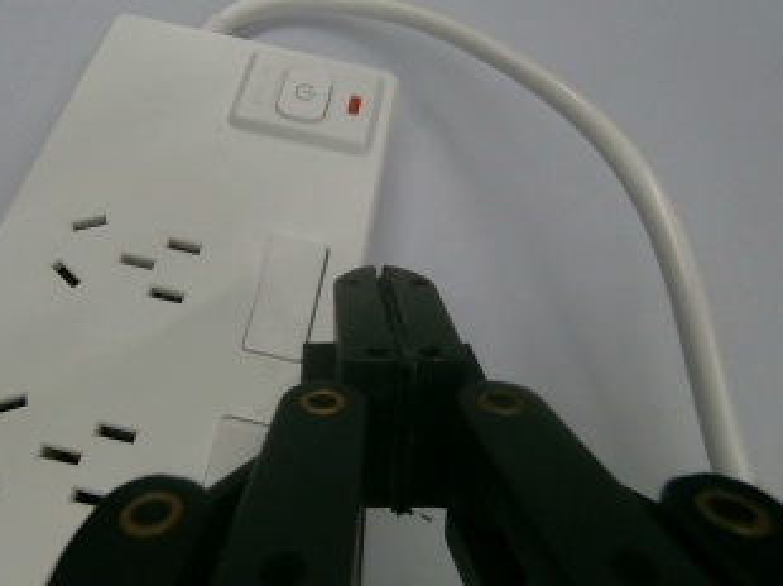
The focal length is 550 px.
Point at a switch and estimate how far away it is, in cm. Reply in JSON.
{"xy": [304, 99], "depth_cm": 14.7}
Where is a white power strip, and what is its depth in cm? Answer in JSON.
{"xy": [117, 309], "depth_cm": 12.0}
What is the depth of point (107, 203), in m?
0.131
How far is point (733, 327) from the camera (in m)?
0.161
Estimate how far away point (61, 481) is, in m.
0.105
